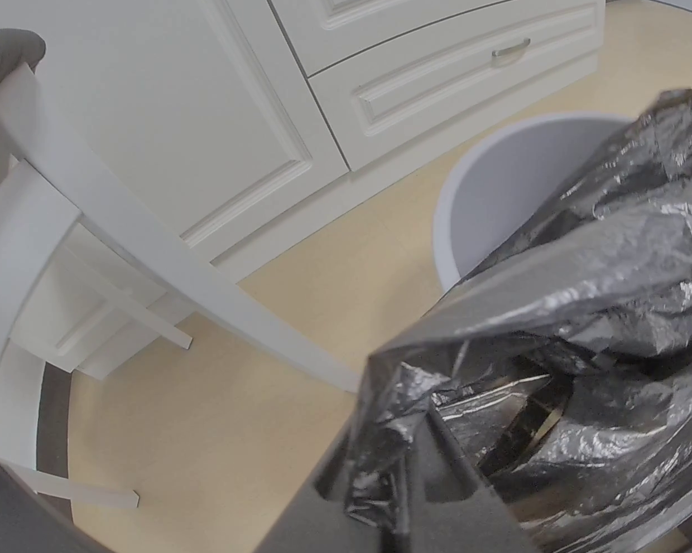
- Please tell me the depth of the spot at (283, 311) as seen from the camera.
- The scene depth at the spot at (283, 311) is 50.0 cm.
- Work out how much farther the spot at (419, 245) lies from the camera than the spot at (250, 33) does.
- The camera's distance to the spot at (419, 245) is greater than its distance to the spot at (250, 33) by 17.1 cm.
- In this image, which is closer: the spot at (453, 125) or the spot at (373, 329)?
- Between the spot at (453, 125) and the spot at (373, 329), the one more in the foreground is the spot at (373, 329).
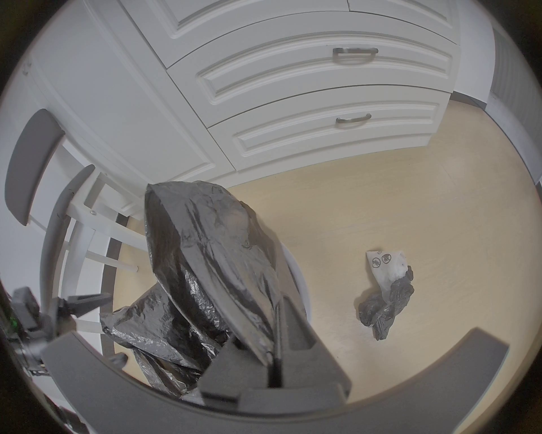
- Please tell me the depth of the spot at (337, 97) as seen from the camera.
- The scene depth at the spot at (337, 97) is 28.2 cm.
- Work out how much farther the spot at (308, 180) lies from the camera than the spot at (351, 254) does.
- The camera's distance to the spot at (308, 180) is greater than its distance to the spot at (351, 254) by 13.6 cm.
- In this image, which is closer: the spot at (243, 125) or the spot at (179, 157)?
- Between the spot at (243, 125) and the spot at (179, 157), the one more in the foreground is the spot at (243, 125).
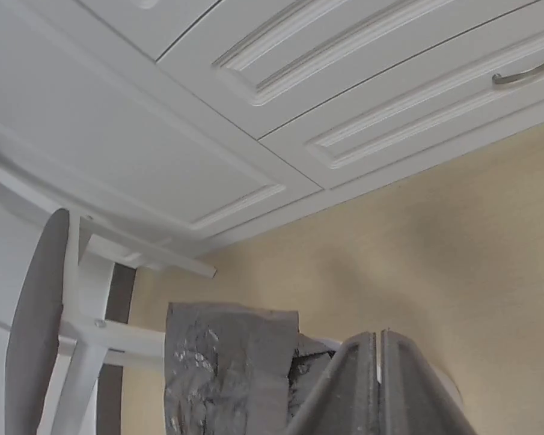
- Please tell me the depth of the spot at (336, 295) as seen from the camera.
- The scene depth at the spot at (336, 295) is 58.9 cm.
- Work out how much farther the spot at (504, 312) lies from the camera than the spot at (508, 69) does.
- The camera's distance to the spot at (504, 312) is greater than its distance to the spot at (508, 69) by 6.6 cm.
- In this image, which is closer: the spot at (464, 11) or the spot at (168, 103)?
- Between the spot at (464, 11) and the spot at (168, 103), the one more in the foreground is the spot at (464, 11).
